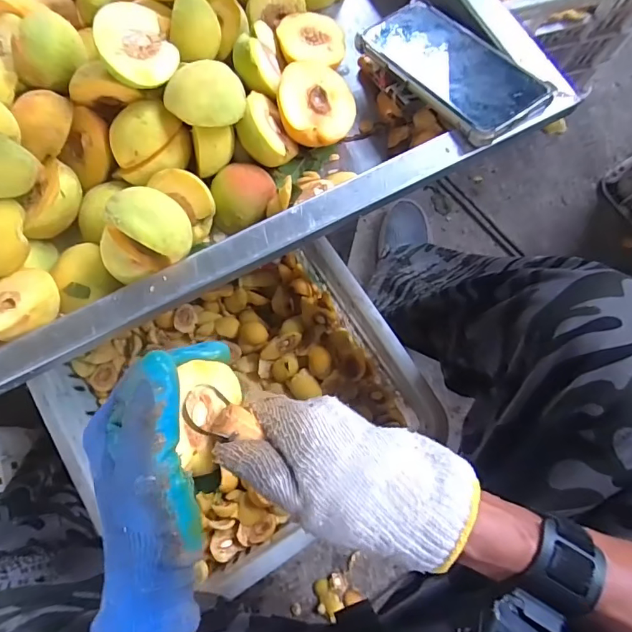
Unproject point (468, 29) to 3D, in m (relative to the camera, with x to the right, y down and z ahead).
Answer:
(0.130, -0.246, 0.396)

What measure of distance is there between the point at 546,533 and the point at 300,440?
14.1cm

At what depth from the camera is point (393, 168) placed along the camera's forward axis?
0.355 metres

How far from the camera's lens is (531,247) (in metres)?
0.827

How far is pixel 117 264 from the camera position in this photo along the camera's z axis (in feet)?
1.090

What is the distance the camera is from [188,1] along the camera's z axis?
0.352 metres

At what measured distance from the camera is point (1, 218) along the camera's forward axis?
1.076ft

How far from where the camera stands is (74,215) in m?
0.369

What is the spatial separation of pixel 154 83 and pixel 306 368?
1.148 feet

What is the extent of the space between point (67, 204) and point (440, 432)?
0.411m

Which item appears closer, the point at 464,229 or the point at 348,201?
the point at 348,201

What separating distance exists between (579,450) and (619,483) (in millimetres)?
27

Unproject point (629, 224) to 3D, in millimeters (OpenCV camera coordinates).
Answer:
(548, -162, 830)

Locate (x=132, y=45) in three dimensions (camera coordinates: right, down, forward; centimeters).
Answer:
(-13.5, -19.8, 32.6)

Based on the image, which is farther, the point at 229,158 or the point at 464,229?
the point at 464,229

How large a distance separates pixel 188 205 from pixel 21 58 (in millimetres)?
165

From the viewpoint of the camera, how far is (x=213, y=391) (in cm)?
28.0

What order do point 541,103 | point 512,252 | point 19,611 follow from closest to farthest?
point 19,611 < point 541,103 < point 512,252

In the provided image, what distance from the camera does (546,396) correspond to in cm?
33.4

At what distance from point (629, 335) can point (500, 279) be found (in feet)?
0.398

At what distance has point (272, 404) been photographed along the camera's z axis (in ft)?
0.912

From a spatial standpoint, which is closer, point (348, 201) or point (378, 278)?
point (348, 201)

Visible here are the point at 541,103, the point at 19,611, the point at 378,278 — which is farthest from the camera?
the point at 378,278
